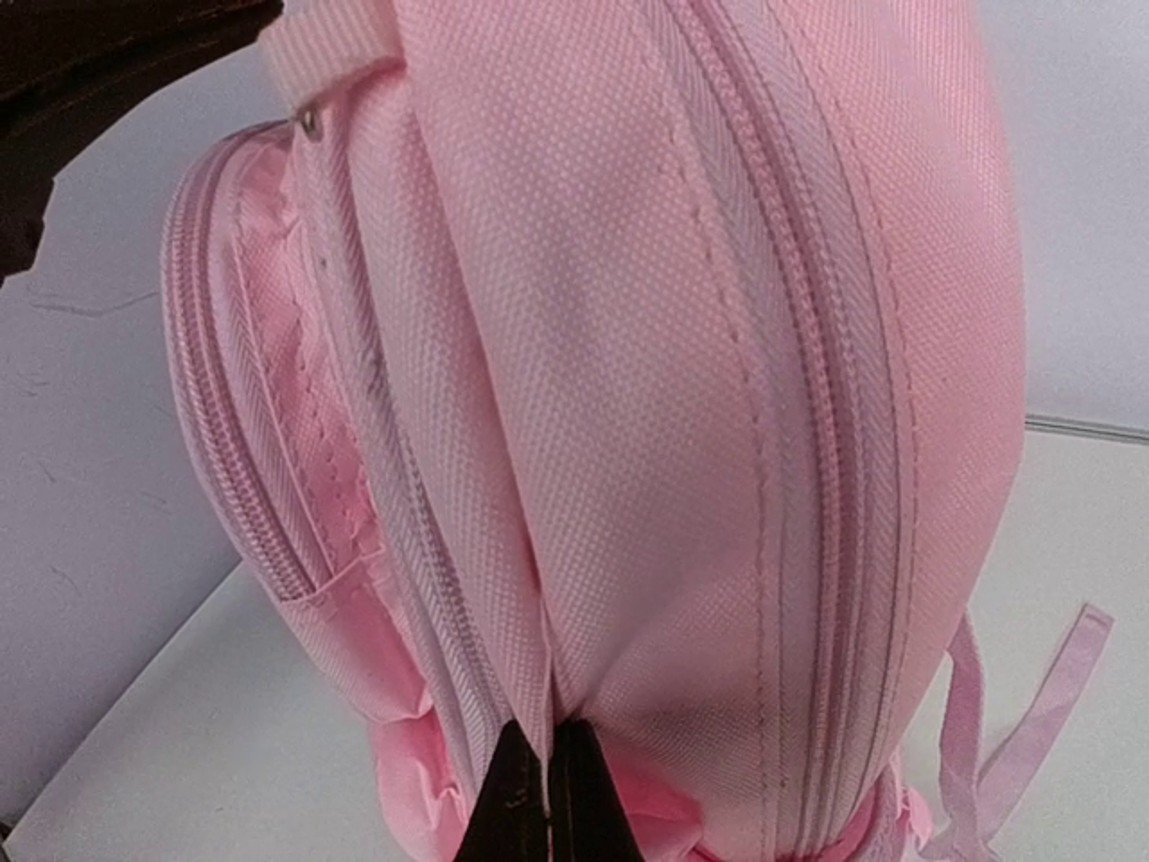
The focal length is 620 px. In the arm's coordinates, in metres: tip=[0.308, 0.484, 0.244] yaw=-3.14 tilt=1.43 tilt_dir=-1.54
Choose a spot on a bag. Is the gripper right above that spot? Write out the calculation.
Bag: at (596, 336)
Spot straight below the gripper: (575, 741)
Error right in the image ≈ 0.016 m
Error up in the image ≈ 0.007 m
Image right, in the arm's axes = (cos(yaw), sin(yaw)) = (cos(-3.14), sin(-3.14)) = (-1.000, -0.002)
Image up, in the arm's axes = (-sin(yaw), cos(yaw)) = (0.002, -1.000)
Move = error right × image right + error up × image up = 0.016 × (-1.000, -0.002) + 0.007 × (0.002, -1.000) = (-0.016, -0.007) m
Goal = tip + move = (0.308, 0.484) + (-0.016, -0.007) = (0.292, 0.477) m
Length of the move = √((-0.016)² + (-0.007)²) = 0.017 m
Lined up (within 0.02 m)? 0.017 < 0.02, so yes
